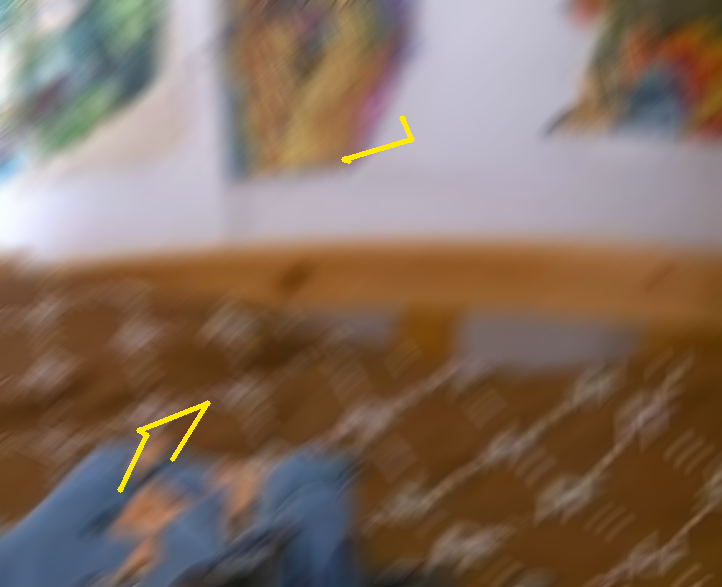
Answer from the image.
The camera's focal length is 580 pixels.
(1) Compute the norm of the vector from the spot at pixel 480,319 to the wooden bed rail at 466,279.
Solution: 32 mm
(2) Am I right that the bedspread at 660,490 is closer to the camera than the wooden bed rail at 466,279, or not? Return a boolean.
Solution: true
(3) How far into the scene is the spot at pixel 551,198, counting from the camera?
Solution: 463 mm
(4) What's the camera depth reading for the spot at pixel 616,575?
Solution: 242 mm
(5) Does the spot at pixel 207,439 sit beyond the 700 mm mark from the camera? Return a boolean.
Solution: false
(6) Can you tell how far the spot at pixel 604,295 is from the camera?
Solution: 400 mm
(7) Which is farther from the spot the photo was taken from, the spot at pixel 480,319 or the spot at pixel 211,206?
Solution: the spot at pixel 211,206
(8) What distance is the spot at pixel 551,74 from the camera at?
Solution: 441 mm
